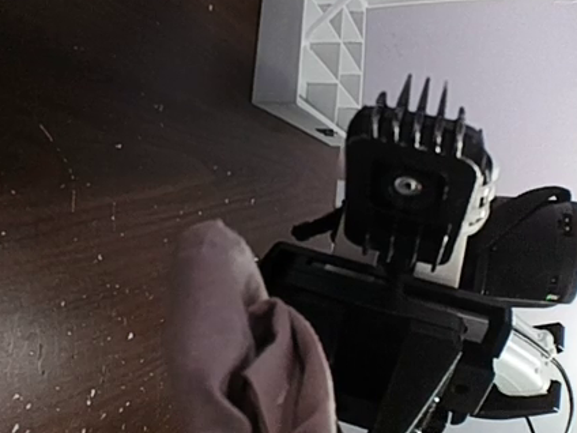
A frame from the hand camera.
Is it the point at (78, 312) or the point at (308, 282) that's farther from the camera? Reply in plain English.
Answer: Looks like the point at (78, 312).
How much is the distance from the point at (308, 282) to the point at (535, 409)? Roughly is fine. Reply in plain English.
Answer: They're about 37 cm apart.
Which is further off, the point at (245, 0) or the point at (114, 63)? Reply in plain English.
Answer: The point at (245, 0), I'd say.
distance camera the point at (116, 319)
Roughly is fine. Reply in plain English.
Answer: Estimated at 28 cm.
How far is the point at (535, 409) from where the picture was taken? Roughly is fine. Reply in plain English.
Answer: It's roughly 39 cm from the lens.
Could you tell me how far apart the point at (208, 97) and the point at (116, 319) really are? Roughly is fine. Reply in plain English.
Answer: They're about 20 cm apart.
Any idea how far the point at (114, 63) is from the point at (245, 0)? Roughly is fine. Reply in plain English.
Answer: I'd say 21 cm.
